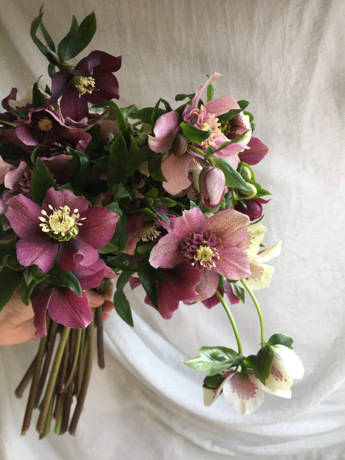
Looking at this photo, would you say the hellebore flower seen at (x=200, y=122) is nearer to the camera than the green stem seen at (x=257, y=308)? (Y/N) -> Y.
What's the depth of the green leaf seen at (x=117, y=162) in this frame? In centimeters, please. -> The green leaf seen at (x=117, y=162) lies at roughly 34.3 cm from the camera.
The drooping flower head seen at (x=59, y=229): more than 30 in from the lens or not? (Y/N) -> N.
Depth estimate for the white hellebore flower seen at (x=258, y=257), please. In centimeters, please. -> The white hellebore flower seen at (x=258, y=257) is at a depth of 39.9 cm.
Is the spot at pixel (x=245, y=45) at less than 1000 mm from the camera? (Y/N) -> Y.
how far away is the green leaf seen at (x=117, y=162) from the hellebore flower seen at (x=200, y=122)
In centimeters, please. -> The distance of the hellebore flower seen at (x=200, y=122) from the green leaf seen at (x=117, y=162) is about 6.2 cm.
